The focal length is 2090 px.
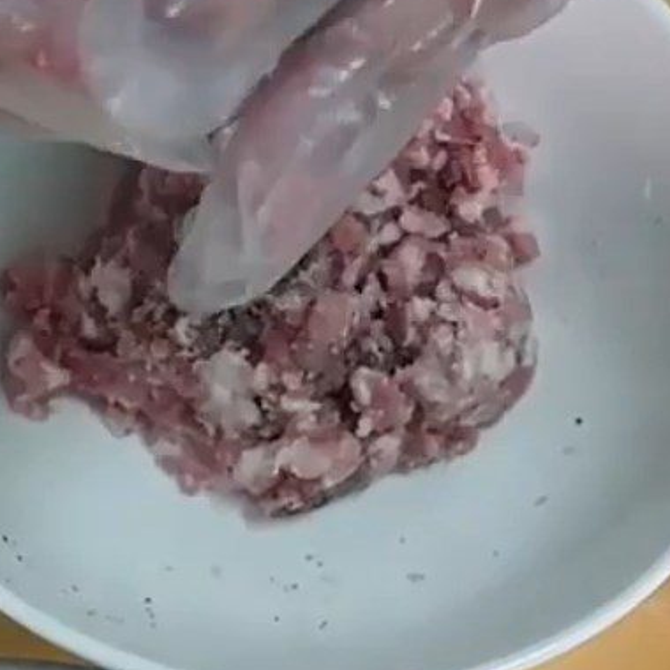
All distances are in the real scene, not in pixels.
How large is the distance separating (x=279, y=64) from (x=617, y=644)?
0.74 ft

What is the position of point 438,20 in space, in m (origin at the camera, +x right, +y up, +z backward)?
(0.02, 0.07, -0.45)

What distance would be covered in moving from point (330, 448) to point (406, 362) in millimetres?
32

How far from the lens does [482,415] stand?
0.58 metres

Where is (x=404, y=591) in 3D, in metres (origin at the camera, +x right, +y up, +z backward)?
(0.02, -0.07, -0.56)

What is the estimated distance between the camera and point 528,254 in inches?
23.9

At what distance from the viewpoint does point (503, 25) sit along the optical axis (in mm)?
462

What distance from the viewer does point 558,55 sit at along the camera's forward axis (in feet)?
2.03

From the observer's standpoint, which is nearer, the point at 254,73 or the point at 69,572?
the point at 254,73

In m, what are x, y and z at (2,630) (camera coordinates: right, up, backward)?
(-0.09, -0.08, -0.58)

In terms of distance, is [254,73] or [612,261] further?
[612,261]

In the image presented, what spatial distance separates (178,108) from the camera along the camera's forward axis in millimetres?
419

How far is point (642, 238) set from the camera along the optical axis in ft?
1.98

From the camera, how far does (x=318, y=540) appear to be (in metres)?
0.57

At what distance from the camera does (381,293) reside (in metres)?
0.58

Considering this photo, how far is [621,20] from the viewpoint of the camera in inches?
23.8

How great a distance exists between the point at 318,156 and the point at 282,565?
157mm

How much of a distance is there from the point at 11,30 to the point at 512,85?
24 cm

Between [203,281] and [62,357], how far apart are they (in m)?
0.11

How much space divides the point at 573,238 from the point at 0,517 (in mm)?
187
